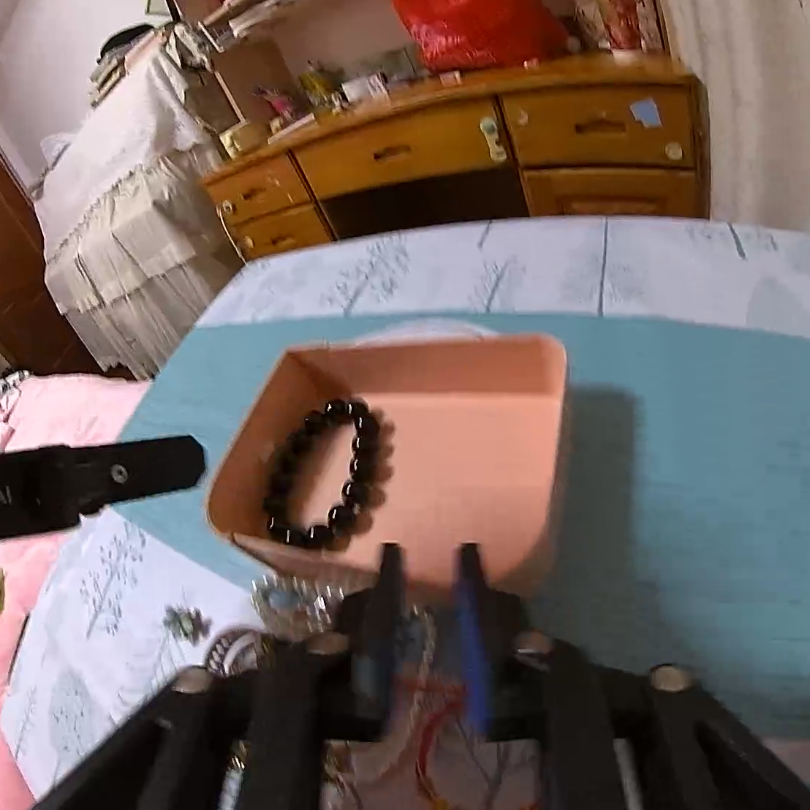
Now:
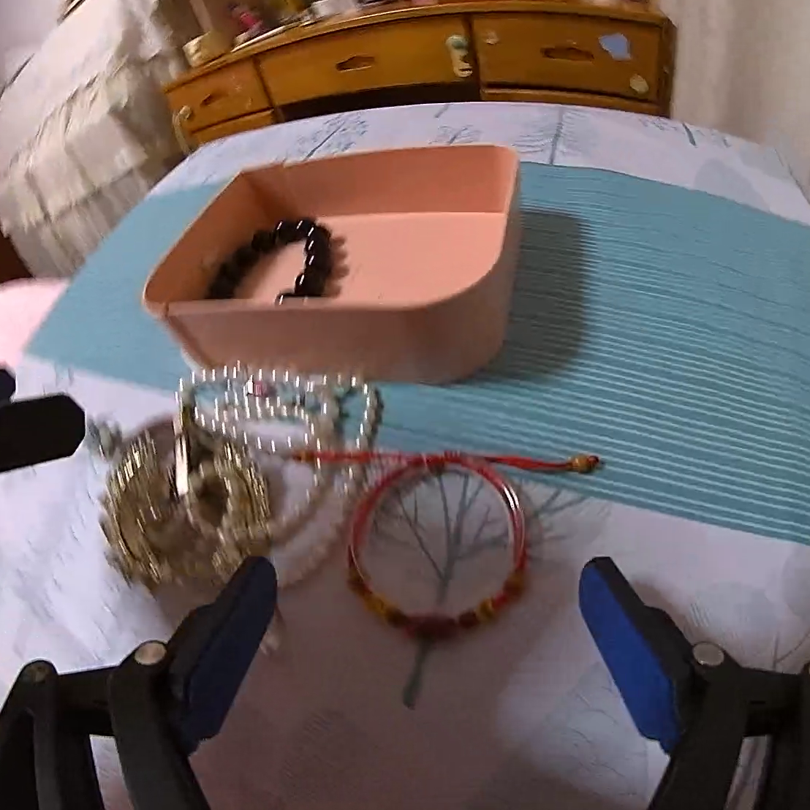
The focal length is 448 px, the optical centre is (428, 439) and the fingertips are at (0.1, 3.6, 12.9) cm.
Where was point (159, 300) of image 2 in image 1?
[224, 529]
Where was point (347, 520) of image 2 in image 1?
[414, 739]
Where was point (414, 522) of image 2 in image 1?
[470, 740]
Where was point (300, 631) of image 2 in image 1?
out of view
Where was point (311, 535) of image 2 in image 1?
[385, 749]
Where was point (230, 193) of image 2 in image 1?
[278, 377]
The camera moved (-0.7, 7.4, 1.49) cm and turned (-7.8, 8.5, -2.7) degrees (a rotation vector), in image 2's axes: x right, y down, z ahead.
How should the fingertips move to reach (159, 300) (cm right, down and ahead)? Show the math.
Match in image 1: (224, 529)
Lens distortion: too large to triangulate
Depth: about 19.2 cm
Right of the camera: about -13.8 cm
Down from the camera: about -7.1 cm
From the fingertips = (right, down, depth) - fingertips = (-13.8, -7.1, 19.2) - (0.1, 3.6, 12.9) = (-13.9, -10.7, 6.3) cm
Between the fingers? no
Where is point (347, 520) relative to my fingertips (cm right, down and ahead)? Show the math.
Match in image 1: (414, 739)
Lens distortion: too large to triangulate
Depth: about 15.8 cm
Right of the camera = (x - centre x) * depth / focal length = (347 - 428) * 15.8 / 448 = -2.9 cm
Down from the camera = (y - centre y) * depth / focal length = (520 - 439) * 15.8 / 448 = 2.9 cm
From the fingertips = (right, down, depth) - fingertips = (-2.9, 2.9, 15.8) - (0.1, 3.6, 12.9) = (-3.0, -0.7, 2.9) cm
Between the fingers? no
